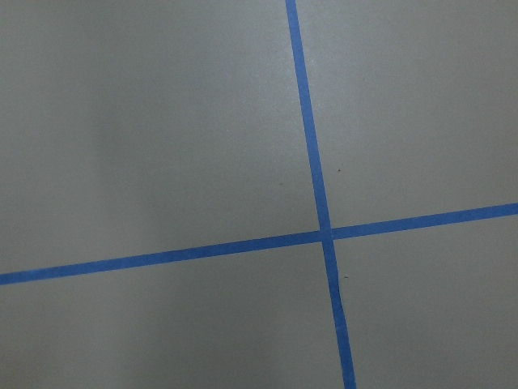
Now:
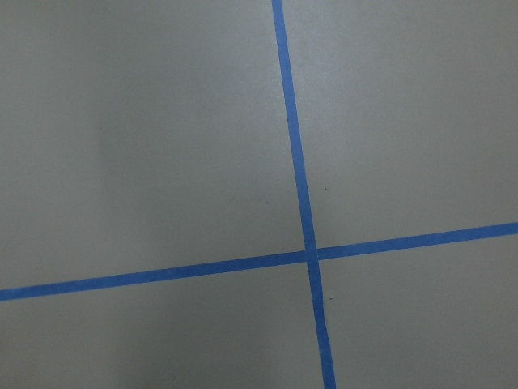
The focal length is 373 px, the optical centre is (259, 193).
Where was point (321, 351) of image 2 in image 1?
[337, 329]
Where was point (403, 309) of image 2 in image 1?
[418, 287]
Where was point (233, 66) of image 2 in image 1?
[246, 49]
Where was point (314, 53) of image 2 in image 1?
[326, 36]
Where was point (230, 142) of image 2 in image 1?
[243, 124]
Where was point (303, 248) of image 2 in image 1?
[317, 228]
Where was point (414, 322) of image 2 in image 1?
[429, 301]
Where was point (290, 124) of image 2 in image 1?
[303, 106]
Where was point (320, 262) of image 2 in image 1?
[334, 241]
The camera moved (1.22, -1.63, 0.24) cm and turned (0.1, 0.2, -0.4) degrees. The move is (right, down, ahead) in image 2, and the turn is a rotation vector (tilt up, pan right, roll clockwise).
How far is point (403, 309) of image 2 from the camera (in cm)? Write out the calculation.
In image 1: (418, 287)
Lens distortion: small
Without the rotation = (418, 287) rotated by (-0.1, -0.2, 0.4) degrees = (416, 289)
Shift in y = 289 - 309 = -20 px
Pixels from centre = 289 - 193 = 96 px
Depth = (focal length * move down - pixels from centre * move ahead) / shift = (373 * (-1.63) - 96 * 0.24) / (-20) = (-607.99 - 23.04) / (-20) = -631.03 / (-20) = 31.6 cm
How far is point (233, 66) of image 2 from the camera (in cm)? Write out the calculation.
In image 1: (246, 49)
Lens distortion: small
Without the rotation = (246, 49) rotated by (-0.1, -0.2, 0.4) degrees = (246, 50)
Shift in y = 50 - 66 = -16 px
Pixels from centre = 50 - 193 = -143 px
Depth = (focal length * move down - pixels from centre * move ahead) / shift = (373 * (-1.63) - (-143) * 0.24) / (-16) = (-607.99 - (-34.32)) / (-16) = -573.67 / (-16) = 35.9 cm
